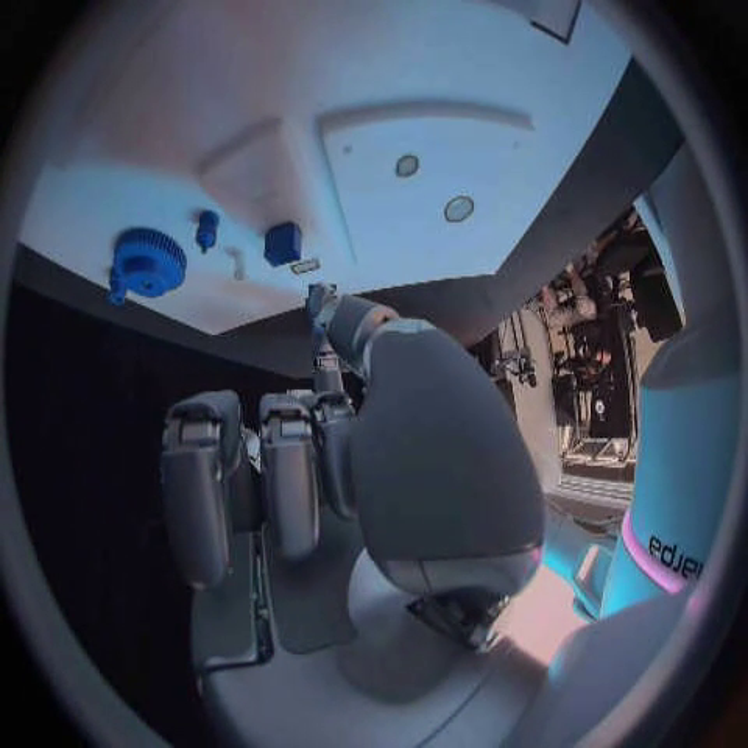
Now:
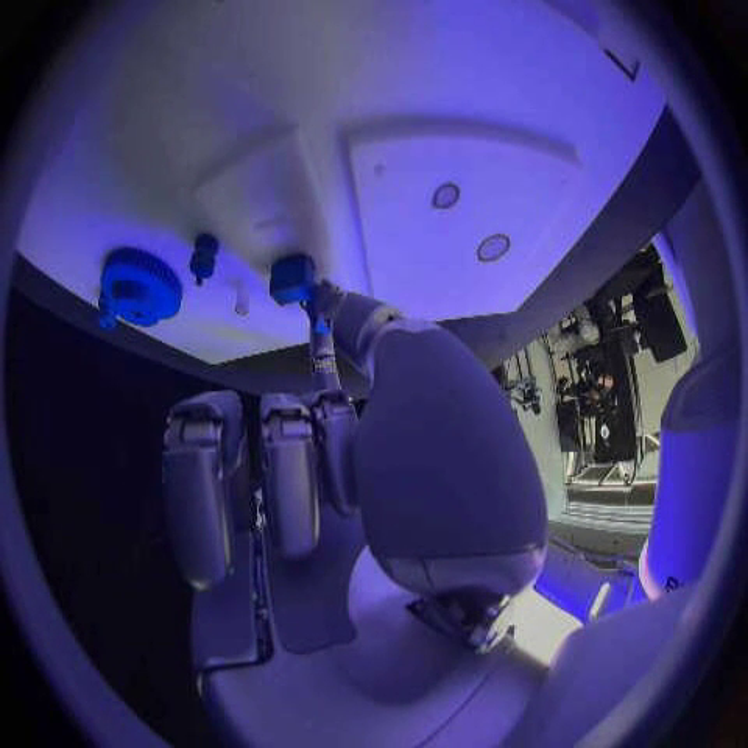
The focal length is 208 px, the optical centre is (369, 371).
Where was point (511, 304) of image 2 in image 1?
[492, 266]
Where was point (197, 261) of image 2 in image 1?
[201, 234]
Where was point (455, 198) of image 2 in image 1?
[416, 167]
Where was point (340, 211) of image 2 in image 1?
[320, 185]
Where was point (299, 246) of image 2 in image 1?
[288, 216]
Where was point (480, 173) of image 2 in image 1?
[436, 144]
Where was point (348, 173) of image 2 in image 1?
[324, 154]
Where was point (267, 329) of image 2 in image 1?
[263, 294]
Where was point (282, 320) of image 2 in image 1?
[278, 282]
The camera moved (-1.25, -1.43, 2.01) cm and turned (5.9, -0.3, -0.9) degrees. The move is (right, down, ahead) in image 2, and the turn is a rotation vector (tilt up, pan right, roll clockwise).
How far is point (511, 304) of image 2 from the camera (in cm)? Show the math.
Same point in image 1: (492, 266)
Lens distortion: too large to triangulate
Depth by eye: about 18.6 cm
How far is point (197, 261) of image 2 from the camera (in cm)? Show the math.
Same point in image 1: (201, 234)
Lens distortion: too large to triangulate
Depth by eye: about 8.0 cm
